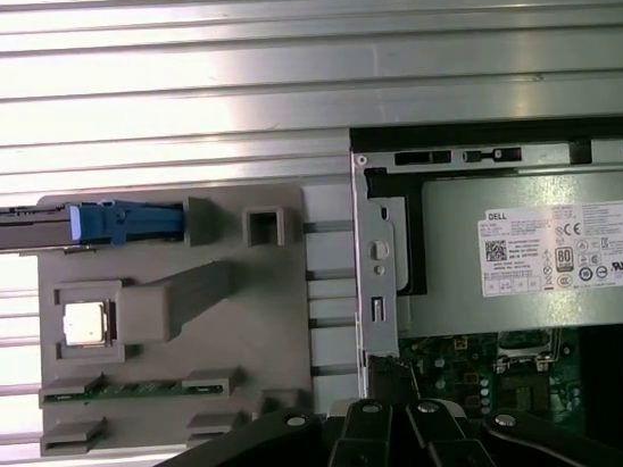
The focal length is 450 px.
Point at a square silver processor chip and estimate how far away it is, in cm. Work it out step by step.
Location: (84, 318)
Edges: (63, 325), (107, 322)
Span in the image = √((107 - 63)² + (325 - 322)²) = 44 px
True span ≈ 3.4 cm
Distance = focal length · true span / span in the image = 450 · 3.4 / 44 = 34.8 cm
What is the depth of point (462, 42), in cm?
38.4
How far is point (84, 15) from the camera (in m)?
0.376
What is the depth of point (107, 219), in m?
0.232
